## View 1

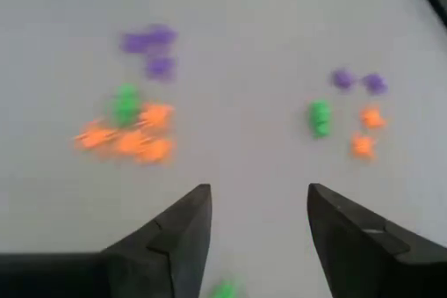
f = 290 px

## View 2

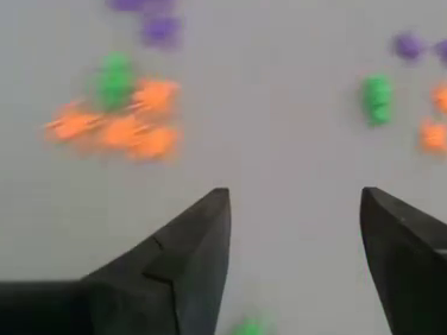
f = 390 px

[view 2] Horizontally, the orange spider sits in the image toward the left.
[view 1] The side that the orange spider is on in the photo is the left.
